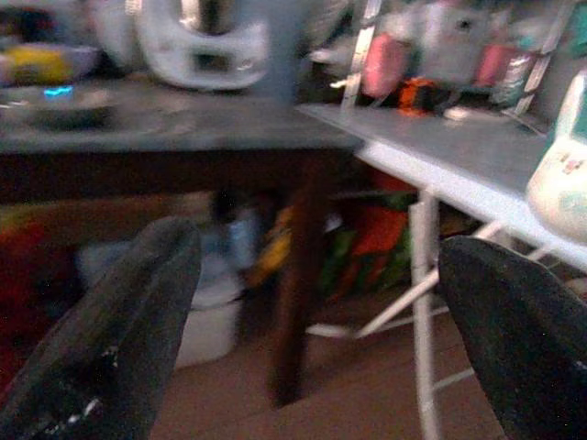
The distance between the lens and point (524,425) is 68 millimetres.
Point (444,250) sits 100 millimetres from the camera.
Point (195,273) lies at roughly 97 millimetres from the camera.
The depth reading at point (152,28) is 834 millimetres.
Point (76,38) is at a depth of 927 millimetres.
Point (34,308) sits 902 millimetres from the camera.
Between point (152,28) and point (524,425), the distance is 971 millimetres.
